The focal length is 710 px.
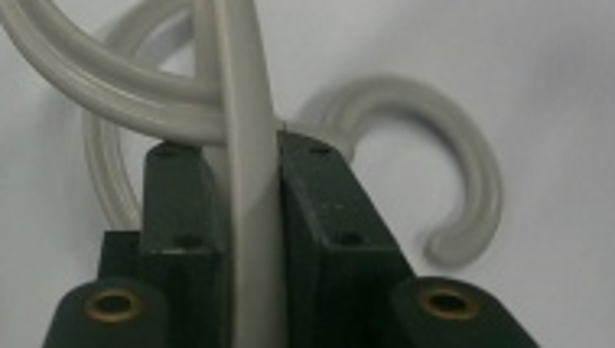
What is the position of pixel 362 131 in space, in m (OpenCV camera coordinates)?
(0.017, -0.014, 0.242)

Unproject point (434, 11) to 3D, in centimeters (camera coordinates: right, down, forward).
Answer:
(4.8, -6.4, 28.6)

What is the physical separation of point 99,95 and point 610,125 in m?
0.236

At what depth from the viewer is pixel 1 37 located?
21.2 centimetres

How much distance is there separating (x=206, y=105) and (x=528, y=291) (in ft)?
0.545

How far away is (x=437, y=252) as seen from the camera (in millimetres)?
224

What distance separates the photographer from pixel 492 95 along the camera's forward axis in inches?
10.73

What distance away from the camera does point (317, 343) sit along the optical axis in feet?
0.232

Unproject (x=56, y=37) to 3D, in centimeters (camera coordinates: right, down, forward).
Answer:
(-3.6, -2.0, 9.7)

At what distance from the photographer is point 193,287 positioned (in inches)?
2.69

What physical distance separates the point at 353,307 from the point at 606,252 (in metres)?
0.203

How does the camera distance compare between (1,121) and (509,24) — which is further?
(509,24)

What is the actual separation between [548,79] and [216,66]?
218 mm

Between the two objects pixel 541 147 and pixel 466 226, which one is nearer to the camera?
pixel 466 226

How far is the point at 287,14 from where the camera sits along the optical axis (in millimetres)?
259

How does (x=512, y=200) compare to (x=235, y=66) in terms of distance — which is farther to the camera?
(x=512, y=200)

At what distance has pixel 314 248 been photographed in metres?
0.071

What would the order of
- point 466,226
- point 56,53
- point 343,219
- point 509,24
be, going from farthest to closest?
point 509,24 > point 466,226 > point 56,53 > point 343,219

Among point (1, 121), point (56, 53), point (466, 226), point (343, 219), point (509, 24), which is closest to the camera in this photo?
point (343, 219)

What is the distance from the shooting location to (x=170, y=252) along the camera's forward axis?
2.67 inches

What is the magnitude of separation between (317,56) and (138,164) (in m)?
0.080

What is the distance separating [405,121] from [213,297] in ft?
0.616

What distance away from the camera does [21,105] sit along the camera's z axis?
202mm
